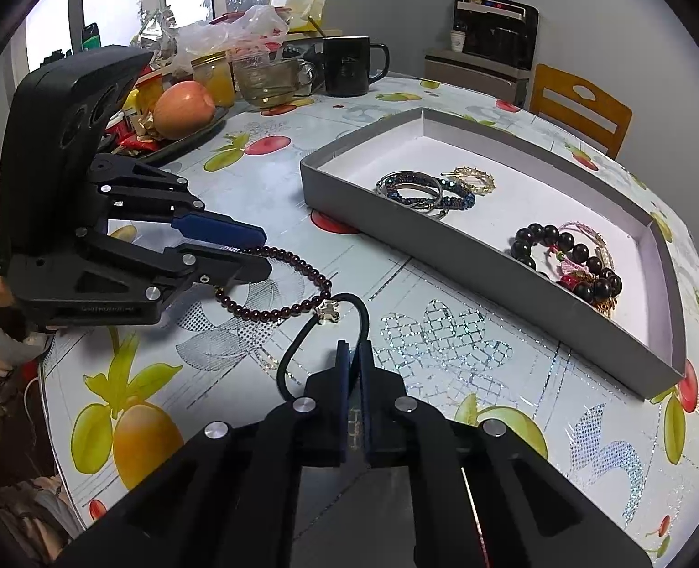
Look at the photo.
(1) Find the distance between the point at (279, 336) and the camera.
Solution: Approx. 13.7 cm.
(2) Any idea how far the point at (505, 430) is from the point at (452, 208)?
Solution: Approx. 16.8 cm.
(3) I'm trying to tell which is farther from the camera, the point at (269, 56) or the point at (112, 318).
Solution: The point at (269, 56).
(4) Camera distance of the point at (505, 430)?
Solution: Approx. 6.2 cm.
(5) Depth reading at the point at (486, 302)?
Solution: Approx. 14.6 cm.
